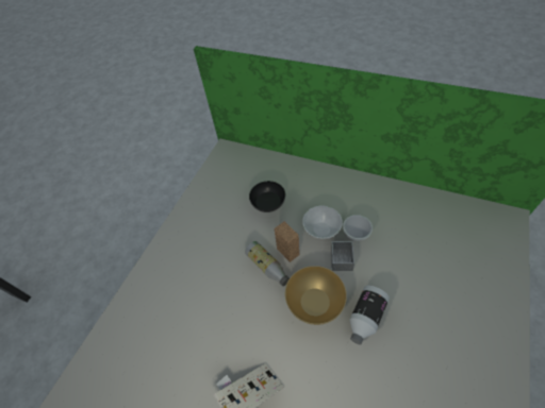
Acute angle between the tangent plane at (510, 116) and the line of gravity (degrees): 0
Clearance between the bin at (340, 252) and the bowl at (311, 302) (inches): 1.3
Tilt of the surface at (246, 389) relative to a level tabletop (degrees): 38
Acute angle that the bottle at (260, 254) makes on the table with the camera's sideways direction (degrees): 49
